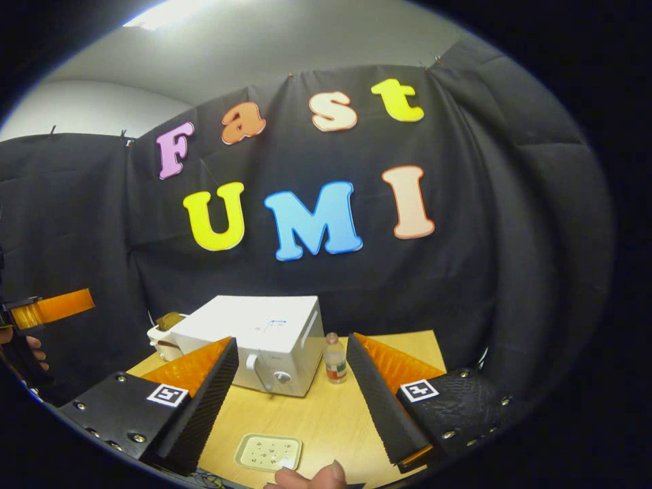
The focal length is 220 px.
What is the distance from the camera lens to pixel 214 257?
0.894 m

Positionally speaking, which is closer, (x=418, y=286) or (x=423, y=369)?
(x=423, y=369)

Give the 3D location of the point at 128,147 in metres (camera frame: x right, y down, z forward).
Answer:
(-1.186, -0.728, 0.801)

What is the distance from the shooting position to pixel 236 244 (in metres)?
0.886

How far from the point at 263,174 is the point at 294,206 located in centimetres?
21.5

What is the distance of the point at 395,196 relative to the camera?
0.788 meters

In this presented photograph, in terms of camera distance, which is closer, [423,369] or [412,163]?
[423,369]

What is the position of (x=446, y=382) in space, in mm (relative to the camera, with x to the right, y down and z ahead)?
(61, 71, 71)

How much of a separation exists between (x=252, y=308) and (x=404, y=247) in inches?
23.58

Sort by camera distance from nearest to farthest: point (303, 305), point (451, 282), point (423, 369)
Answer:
point (423, 369)
point (303, 305)
point (451, 282)

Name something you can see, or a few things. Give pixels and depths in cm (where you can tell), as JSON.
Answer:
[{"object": "plastic bottle", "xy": [335, 359], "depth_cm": 50.6}, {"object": "wooden table", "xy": [329, 421]}, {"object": "pale square plate", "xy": [269, 452]}, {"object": "white microwave", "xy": [261, 329], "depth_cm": 49.1}, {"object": "handle", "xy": [252, 367], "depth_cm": 41.1}, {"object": "white toaster", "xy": [160, 334], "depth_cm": 54.8}]

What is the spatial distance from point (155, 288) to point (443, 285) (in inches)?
56.67

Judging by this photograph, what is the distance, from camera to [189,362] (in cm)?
9.1

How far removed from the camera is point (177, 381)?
0.069 m

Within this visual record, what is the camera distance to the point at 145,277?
901 mm

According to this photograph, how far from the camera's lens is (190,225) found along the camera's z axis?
2.872 feet

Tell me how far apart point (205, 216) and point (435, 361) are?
111.7 cm

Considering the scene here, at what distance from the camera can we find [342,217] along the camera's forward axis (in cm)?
82.7
